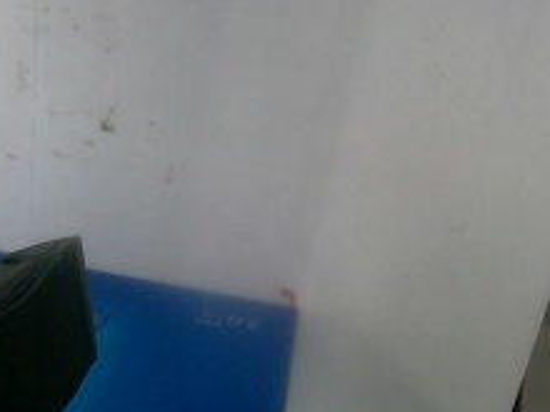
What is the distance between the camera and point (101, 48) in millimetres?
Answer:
284
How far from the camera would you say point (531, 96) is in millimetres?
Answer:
269
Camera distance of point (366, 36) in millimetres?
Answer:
270
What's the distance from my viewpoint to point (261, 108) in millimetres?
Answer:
284
